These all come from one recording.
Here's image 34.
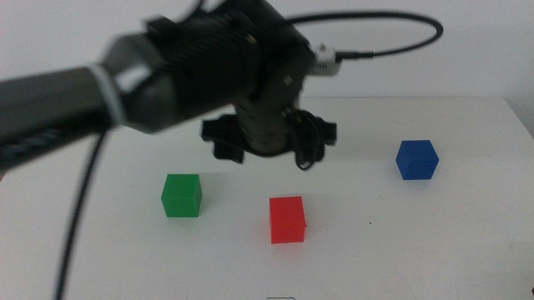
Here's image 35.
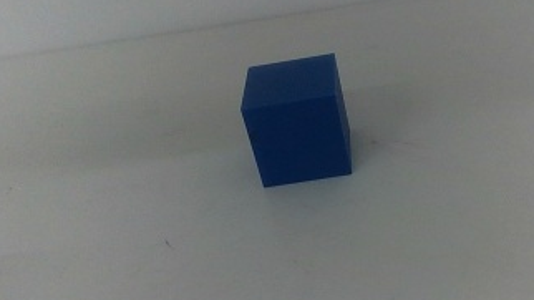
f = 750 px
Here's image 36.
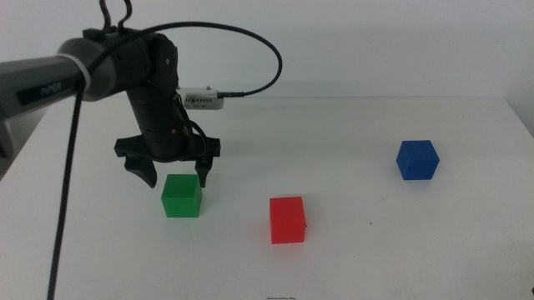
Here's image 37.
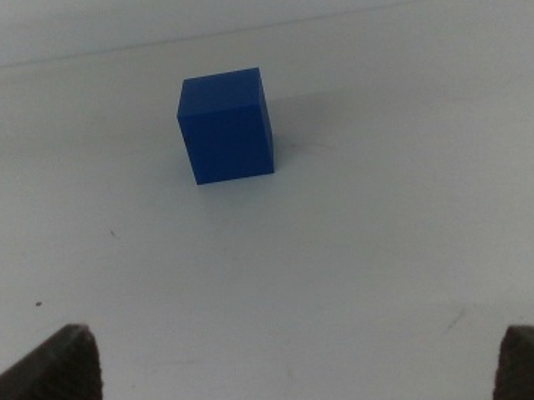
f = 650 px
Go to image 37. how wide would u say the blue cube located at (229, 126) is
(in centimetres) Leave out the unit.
5.4
